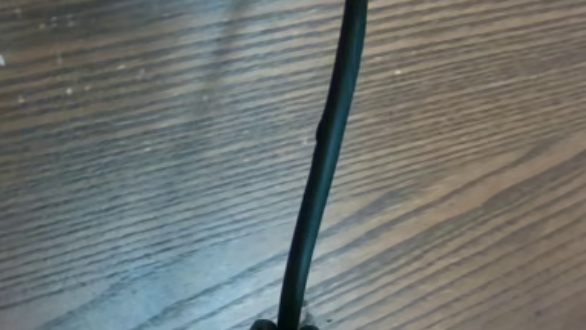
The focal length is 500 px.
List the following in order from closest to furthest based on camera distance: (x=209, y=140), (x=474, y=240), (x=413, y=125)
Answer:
(x=209, y=140), (x=413, y=125), (x=474, y=240)

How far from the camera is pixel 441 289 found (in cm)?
22.4

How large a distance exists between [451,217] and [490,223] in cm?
2.2

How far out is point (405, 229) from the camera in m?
0.207

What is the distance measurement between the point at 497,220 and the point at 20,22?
0.198m

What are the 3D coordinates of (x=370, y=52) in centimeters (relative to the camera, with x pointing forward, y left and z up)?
(17.8, -2.8, 4.0)

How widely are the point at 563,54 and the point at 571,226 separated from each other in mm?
85

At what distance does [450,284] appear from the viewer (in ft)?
0.738

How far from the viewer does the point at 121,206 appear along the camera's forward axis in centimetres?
16.7

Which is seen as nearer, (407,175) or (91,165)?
(91,165)

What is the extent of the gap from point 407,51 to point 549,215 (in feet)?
0.371

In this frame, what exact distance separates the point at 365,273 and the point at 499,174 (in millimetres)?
72

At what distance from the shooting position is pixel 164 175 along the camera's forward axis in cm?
16.9

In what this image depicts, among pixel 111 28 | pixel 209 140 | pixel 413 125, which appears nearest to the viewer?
pixel 111 28

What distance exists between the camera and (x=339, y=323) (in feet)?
0.696

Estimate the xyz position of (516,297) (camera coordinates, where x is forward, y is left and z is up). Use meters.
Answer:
(0.241, -0.109, -0.064)

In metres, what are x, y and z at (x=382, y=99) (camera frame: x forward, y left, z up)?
(0.185, -0.033, 0.024)

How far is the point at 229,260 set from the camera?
0.186 meters

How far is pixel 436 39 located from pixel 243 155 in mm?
83

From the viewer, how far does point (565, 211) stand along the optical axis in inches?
9.18

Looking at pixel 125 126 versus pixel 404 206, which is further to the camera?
pixel 404 206

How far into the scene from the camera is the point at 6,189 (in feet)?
0.506
